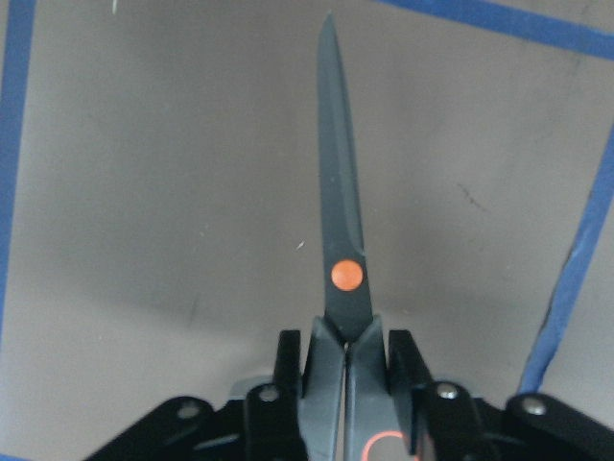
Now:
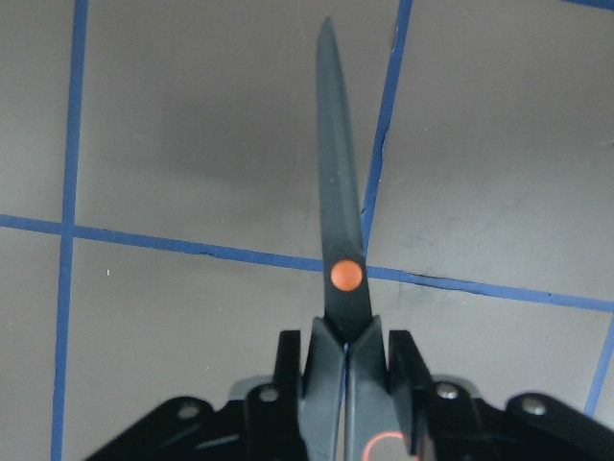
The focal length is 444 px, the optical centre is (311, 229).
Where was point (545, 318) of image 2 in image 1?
out of view
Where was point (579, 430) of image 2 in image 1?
on the gripper
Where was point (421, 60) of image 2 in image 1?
out of view
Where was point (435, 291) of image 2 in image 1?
out of view
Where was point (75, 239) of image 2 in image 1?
out of view
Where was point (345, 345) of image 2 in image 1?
moved
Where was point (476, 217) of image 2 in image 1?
out of view
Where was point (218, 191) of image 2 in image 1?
out of view
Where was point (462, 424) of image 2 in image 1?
on the gripper
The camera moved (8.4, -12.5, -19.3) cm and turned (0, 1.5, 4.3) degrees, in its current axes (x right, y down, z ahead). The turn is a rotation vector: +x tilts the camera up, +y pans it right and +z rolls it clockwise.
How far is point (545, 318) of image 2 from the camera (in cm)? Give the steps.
In image 1: out of view, so can't triangulate
Depth ≈ 38.3 cm
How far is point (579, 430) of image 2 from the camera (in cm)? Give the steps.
In image 1: it moves with the camera, so can't triangulate
Depth ≈ 9.7 cm
